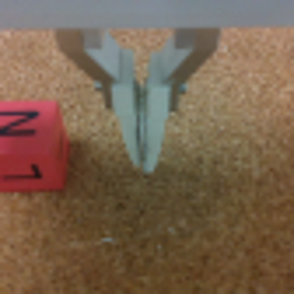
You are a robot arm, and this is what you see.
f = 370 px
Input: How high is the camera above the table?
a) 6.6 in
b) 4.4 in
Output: a)
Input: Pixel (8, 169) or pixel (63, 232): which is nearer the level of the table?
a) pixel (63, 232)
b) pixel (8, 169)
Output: a)
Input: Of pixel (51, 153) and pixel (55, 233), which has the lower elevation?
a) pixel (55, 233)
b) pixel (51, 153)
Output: a)
